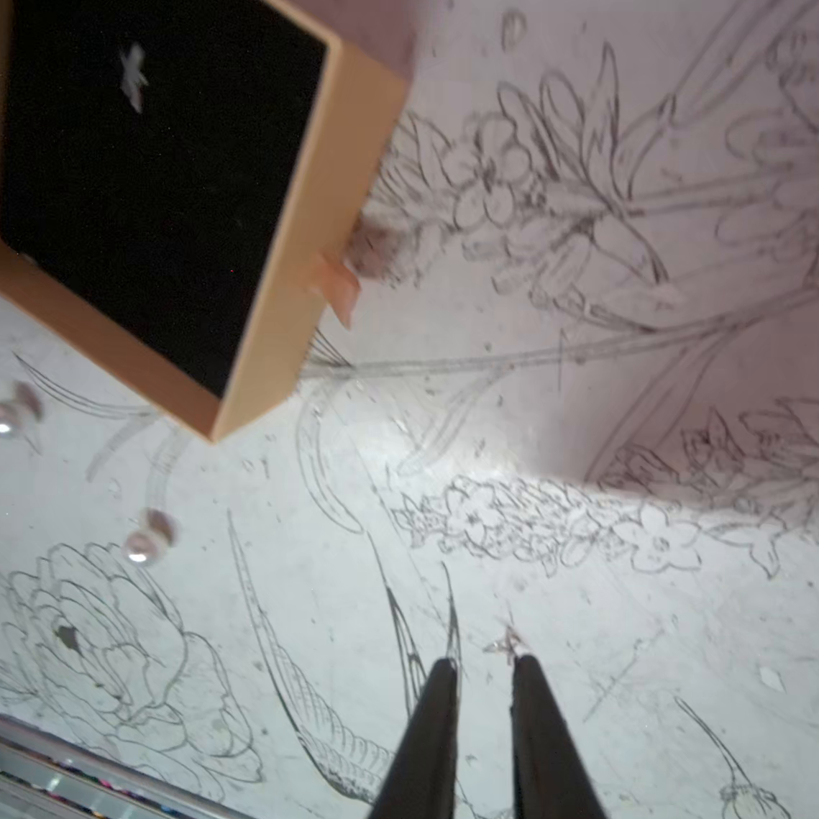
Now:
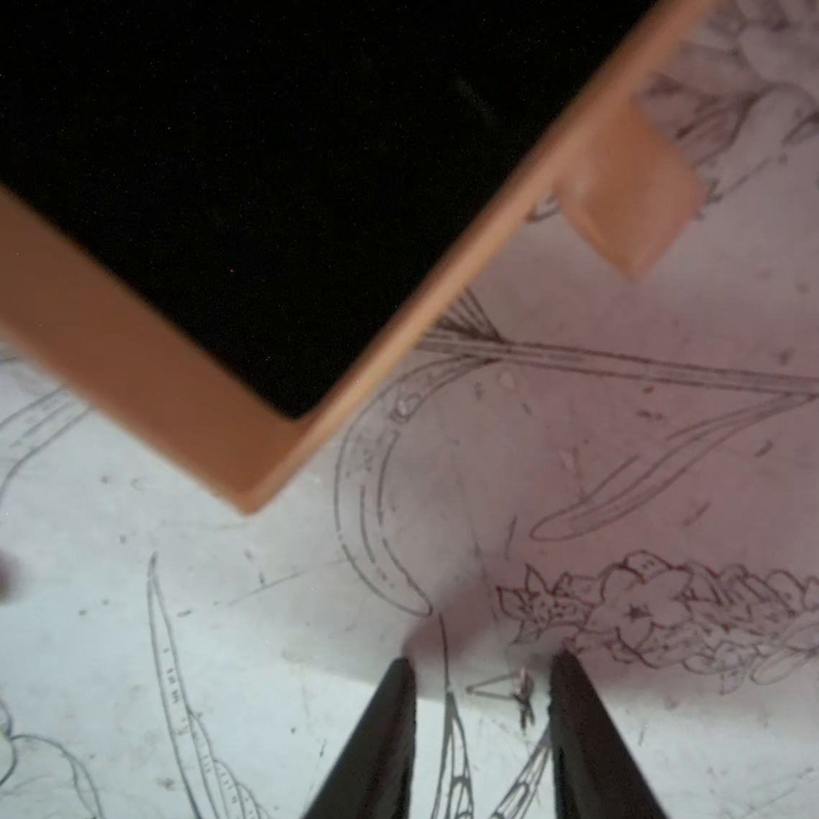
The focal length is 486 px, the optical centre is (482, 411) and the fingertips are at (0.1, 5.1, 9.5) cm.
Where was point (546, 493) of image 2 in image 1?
[398, 446]
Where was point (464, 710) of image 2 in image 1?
[399, 600]
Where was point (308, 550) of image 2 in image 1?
[294, 498]
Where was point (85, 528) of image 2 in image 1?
[199, 498]
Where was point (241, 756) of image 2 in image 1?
[291, 642]
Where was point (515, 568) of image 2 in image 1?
[396, 496]
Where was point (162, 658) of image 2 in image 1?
[242, 574]
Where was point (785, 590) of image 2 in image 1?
[554, 493]
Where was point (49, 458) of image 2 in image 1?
[181, 461]
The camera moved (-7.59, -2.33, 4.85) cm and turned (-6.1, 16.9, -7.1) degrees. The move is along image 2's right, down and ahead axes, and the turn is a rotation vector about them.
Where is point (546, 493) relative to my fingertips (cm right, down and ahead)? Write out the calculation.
Same point in image 1: (398, 446)
Lens distortion: small
Corrected for the turn = (398, 446) rotated by (6.1, -16.9, 7.1) degrees = (237, 374)
Parallax in x = 237 - 546 = -309 px
Pixels from centre = 237 - 482 = -245 px
Depth = (focal length * move right - pixels from centre * move ahead) / parallax = (486 * (-7.59) - (-245) * 4.85) / (-309) = (-3688.74 - (-1188.25)) / (-309) = -2500.49 / (-309) = 8.1 cm
Right of the camera = (x - centre x) * depth / focal length = (546 - 482) * 8.1 / 486 = 1.1 cm
Down from the camera = (y - centre y) * depth / focal length = (493 - 411) * 8.1 / 486 = 1.4 cm
From the fingertips = (right, down, depth) - fingertips = (1.1, 1.4, 8.1) - (0.1, 5.1, 9.5) = (1.0, -3.7, -1.4) cm
Between the fingers? no
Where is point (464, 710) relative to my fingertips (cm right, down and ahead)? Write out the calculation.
Same point in image 1: (399, 600)
Lens distortion: small
Corrected for the turn = (399, 600) rotated by (6.1, -16.9, 7.1) degrees = (223, 537)
Parallax in x = 223 - 464 = -241 px
Pixels from centre = 223 - 482 = -259 px
Depth = (focal length * move right - pixels from centre * move ahead) / parallax = (486 * (-7.59) - (-259) * 4.85) / (-241) = (-3688.74 - (-1256.15)) / (-241) = -2432.59 / (-241) = 10.1 cm
Right of the camera: about -0.4 cm
Down from the camera: about 5.8 cm
From the fingertips = (right, down, depth) - fingertips = (-0.4, 5.8, 10.1) - (0.1, 5.1, 9.5) = (-0.5, 0.7, 0.6) cm
Between the fingers? yes
